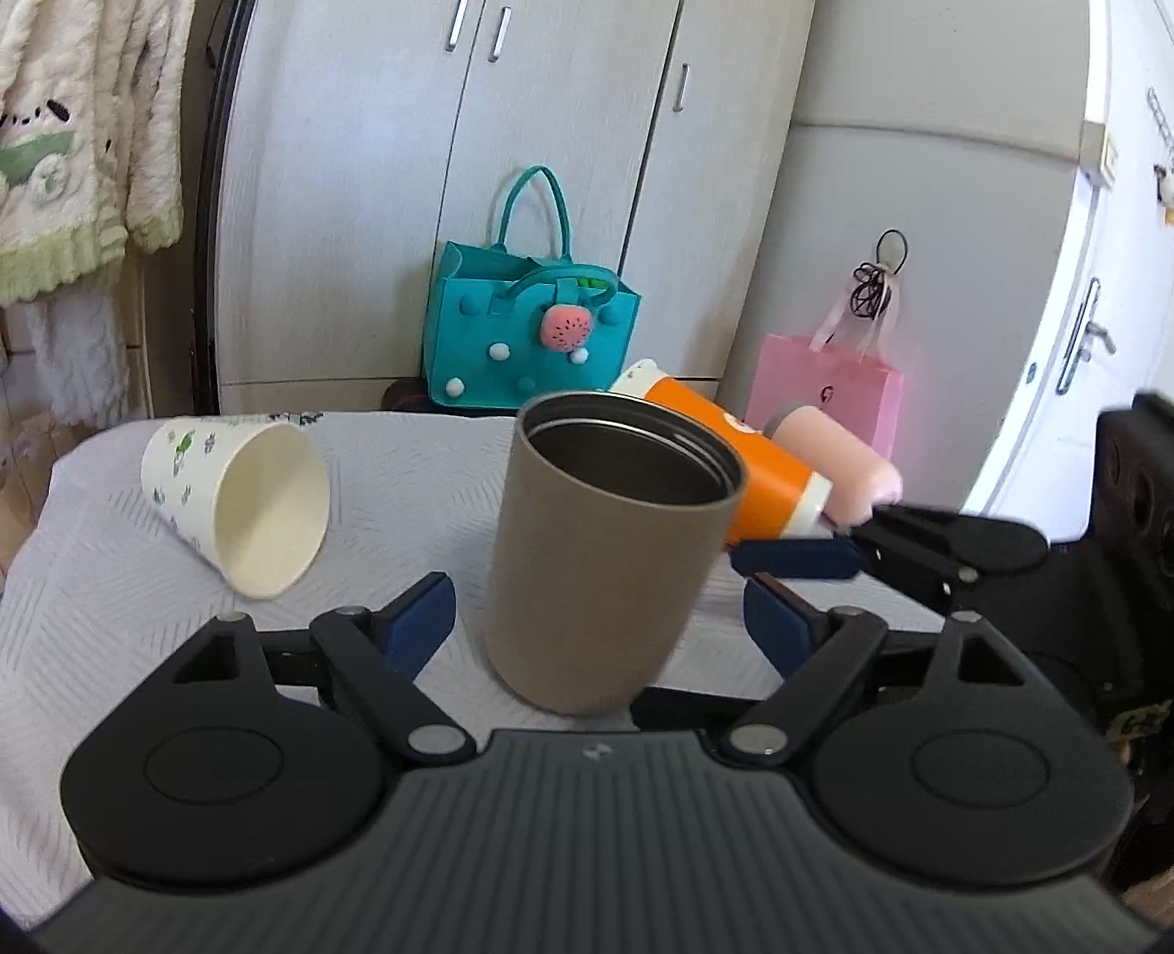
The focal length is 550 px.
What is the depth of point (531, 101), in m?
0.730
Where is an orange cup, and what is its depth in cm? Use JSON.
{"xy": [784, 501], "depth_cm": 28.1}
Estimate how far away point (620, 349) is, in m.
0.806
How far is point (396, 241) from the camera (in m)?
0.751
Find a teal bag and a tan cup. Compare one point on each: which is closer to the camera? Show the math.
Teal bag: pixel (495, 349), depth ≈ 71.8 cm
Tan cup: pixel (621, 501), depth ≈ 13.8 cm
Depths: 13.8 < 71.8
Closer to the camera: tan cup
